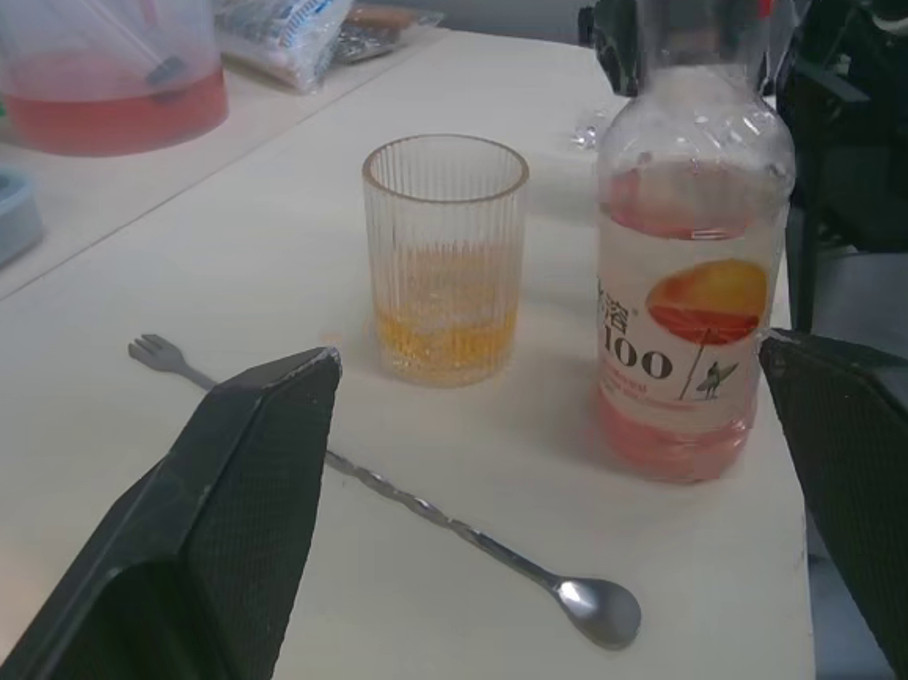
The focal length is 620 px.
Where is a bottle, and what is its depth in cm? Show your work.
Location: (698, 168)
Opposite edges: (599, 204), (787, 204)
Apparent span = 787 - 599 = 188 px
Physical span ~ 5.7 cm
Distance from the camera = focal length * physical span / apparent span = 620 * 5.7 / 188 = 18.8 cm
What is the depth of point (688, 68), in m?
0.18
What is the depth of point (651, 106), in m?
0.19
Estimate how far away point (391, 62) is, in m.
0.65
